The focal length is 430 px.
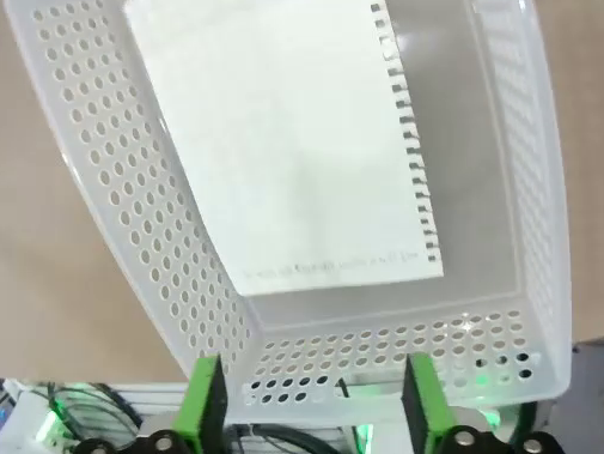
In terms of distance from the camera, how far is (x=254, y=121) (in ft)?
0.774

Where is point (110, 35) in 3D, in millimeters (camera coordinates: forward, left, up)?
(217, 110, 111)

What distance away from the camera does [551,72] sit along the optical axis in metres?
0.184

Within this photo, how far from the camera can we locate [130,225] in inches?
8.76

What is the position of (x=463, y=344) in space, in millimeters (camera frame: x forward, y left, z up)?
(233, -93, -67)

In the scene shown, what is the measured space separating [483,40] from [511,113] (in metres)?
0.038

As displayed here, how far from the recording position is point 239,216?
268 mm

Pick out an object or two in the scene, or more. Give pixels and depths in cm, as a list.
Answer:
- white perforated basket (107, 194): 21.0 cm

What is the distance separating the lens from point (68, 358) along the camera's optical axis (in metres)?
0.412

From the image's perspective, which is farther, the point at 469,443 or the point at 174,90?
the point at 174,90

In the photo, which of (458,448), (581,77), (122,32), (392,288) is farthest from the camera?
(392,288)

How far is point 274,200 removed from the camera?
25.7 centimetres

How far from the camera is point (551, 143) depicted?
5.30 inches

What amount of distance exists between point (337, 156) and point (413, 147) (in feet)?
0.134

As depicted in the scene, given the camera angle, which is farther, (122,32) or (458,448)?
(122,32)

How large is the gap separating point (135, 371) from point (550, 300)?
1.193 feet

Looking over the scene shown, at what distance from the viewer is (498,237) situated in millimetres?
231

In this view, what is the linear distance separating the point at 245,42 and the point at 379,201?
0.373ft
